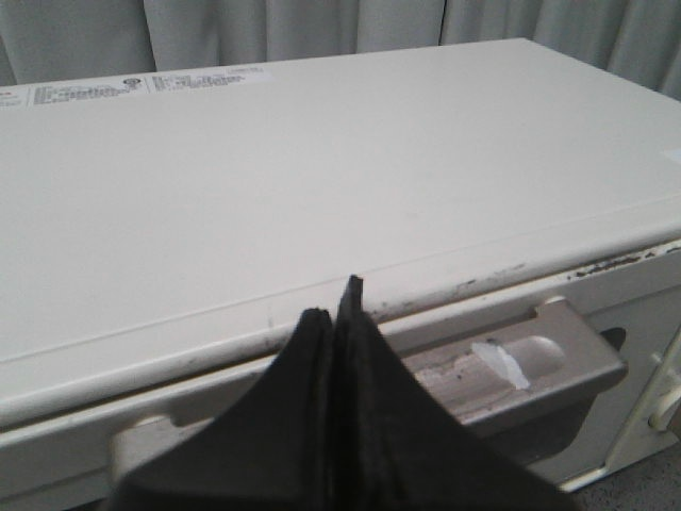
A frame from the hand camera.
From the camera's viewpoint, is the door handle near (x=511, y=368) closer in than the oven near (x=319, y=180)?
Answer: Yes.
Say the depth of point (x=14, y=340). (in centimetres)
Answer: Looks like 12.1 centimetres.
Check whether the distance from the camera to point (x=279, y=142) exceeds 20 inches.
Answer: No.
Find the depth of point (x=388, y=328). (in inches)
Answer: Around 5.3 inches.
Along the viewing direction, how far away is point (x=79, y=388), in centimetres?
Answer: It's roughly 11.4 centimetres from the lens.
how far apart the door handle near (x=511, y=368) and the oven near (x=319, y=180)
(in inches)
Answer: Around 3.7 inches.
